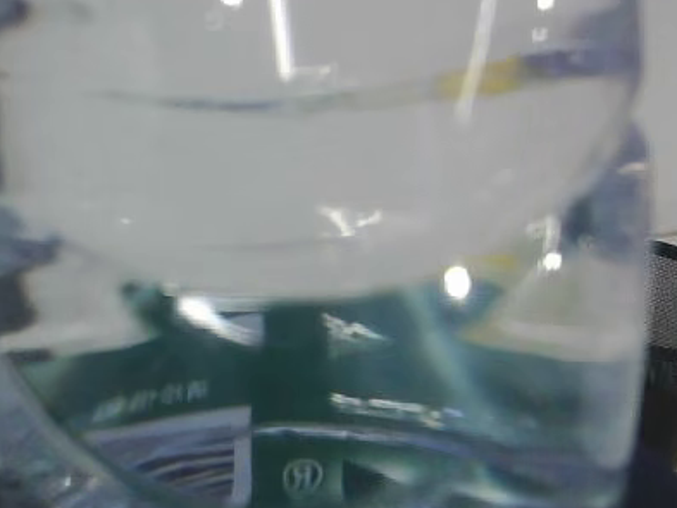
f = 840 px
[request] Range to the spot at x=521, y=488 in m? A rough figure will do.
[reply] About 0.10 meters
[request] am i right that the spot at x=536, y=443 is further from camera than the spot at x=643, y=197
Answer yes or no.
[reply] No
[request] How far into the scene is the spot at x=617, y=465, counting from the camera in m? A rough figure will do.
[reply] About 0.09 meters
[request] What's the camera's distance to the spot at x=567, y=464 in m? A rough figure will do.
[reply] About 0.09 meters
